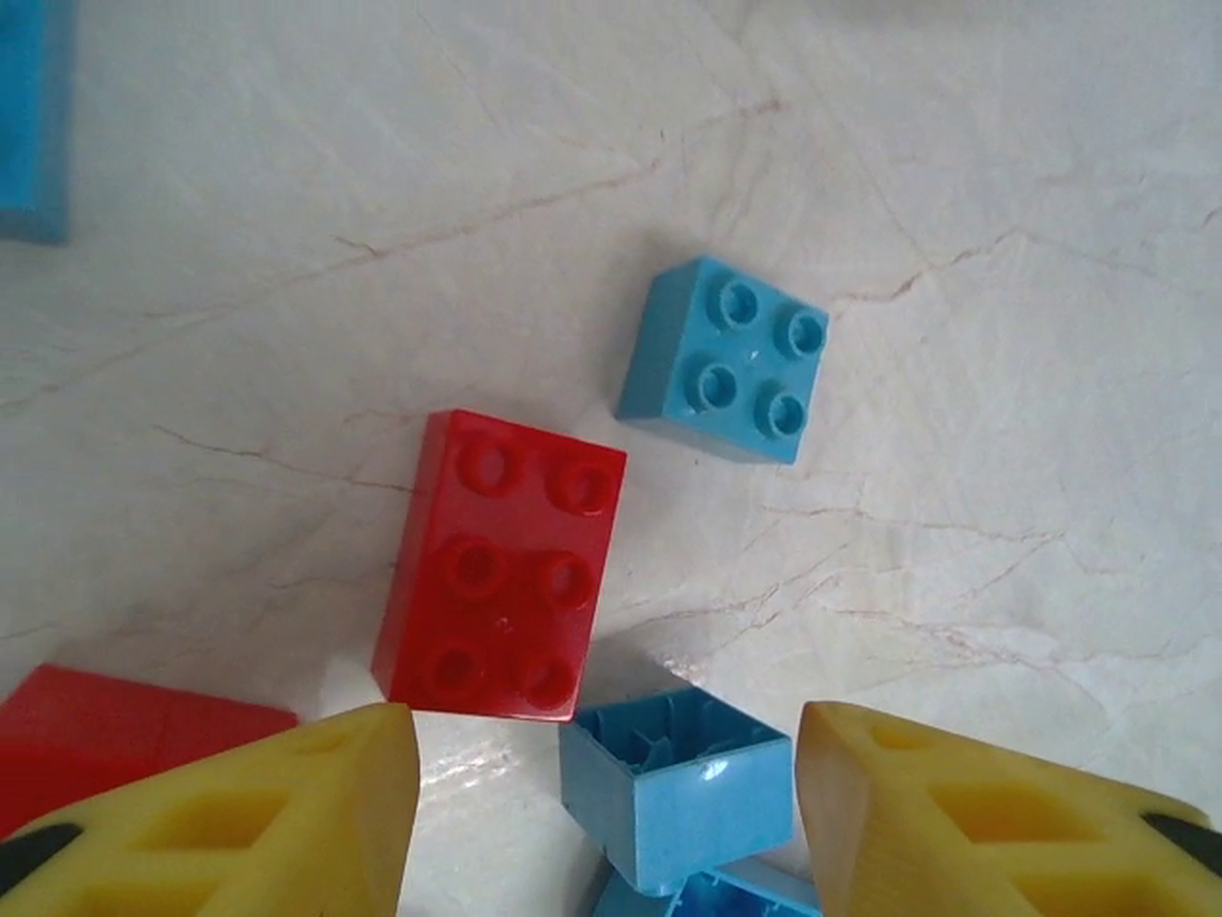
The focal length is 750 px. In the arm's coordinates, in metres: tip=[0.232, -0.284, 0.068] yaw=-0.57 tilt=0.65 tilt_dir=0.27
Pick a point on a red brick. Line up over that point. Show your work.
Red brick: pixel (501, 562)
Spot straight below the gripper: (515, 681)
Gap right in the image: about -0.002 m
Gap up in the image: about 0.020 m
Image right, in the arm's axes = (cos(yaw), sin(yaw)) = (cos(-0.57), sin(-0.57)) = (0.842, -0.540)
Image up, in the arm's axes = (-sin(yaw), cos(yaw)) = (0.540, 0.842)
Move = gap right * image right + gap up * image up = -0.002 * (0.842, -0.540) + 0.020 * (0.540, 0.842) = (0.009, 0.018) m
Target = tip + move = (0.232, -0.284) + (0.009, 0.018) = (0.241, -0.266) m
Distance to move = sqrt(0.009^2 + 0.018^2) = 0.02012 m
Lined up before moving (within 0.02 m)? 0.02012 >= 0.02, so no
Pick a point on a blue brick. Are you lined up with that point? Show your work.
Blue brick: pixel (673, 780)
Spot straight below the gripper: (515, 681)
Gap right in the image: about 0.023 m
Gap up in the image: about -0.016 m
Image right, in the arm's axes = (cos(yaw), sin(yaw)) = (cos(-0.57), sin(-0.57)) = (0.842, -0.540)
Image up, in the arm's axes = (-sin(yaw), cos(yaw)) = (0.540, 0.842)
Move = gap right * image right + gap up * image up = 0.023 * (0.842, -0.540) + (-0.016) * (0.540, 0.842) = (0.011, -0.026) m
Target = tip + move = (0.232, -0.284) + (0.011, -0.026) = (0.243, -0.310) m
Distance to move = sqrt(0.011^2 + (-0.026)^2) = 0.028 m
Lined up (within 0.02 m)? 0.028 >= 0.02, so no
